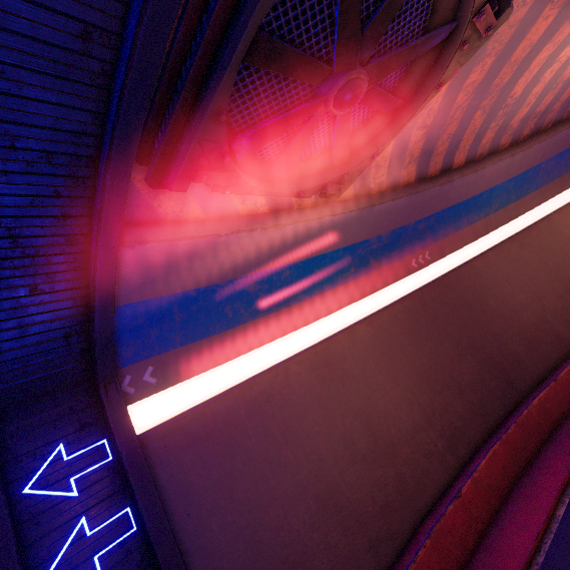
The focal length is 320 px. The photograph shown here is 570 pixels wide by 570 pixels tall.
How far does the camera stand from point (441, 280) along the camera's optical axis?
51.5ft

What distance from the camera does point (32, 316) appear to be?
5.99m

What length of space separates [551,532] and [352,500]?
556cm

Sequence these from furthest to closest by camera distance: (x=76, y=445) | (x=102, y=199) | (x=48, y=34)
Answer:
(x=76, y=445)
(x=102, y=199)
(x=48, y=34)

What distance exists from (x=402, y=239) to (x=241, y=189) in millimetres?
10170

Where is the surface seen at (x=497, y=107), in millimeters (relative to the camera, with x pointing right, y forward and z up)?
(8475, 12350, 7082)

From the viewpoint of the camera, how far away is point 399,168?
40.0 feet

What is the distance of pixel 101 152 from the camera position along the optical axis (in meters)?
4.94

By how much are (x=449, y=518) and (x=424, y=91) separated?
1214 centimetres

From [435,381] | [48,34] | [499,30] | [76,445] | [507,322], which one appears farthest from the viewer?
[507,322]

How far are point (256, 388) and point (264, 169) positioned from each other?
20.9ft

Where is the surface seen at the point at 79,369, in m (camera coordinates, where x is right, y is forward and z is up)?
(-4.34, 6.97, -1.77)

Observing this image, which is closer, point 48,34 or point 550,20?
point 48,34

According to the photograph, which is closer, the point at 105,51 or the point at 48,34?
the point at 48,34

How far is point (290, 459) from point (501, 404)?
10.0 metres

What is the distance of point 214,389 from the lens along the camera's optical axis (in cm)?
971

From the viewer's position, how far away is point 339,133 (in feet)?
23.1

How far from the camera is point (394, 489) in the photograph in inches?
407

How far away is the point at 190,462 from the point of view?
8071 mm

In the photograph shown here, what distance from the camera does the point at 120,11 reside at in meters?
3.73

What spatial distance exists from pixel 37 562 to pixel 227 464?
3.93 m

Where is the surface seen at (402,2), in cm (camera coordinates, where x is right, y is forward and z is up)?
(194, 510, 467)
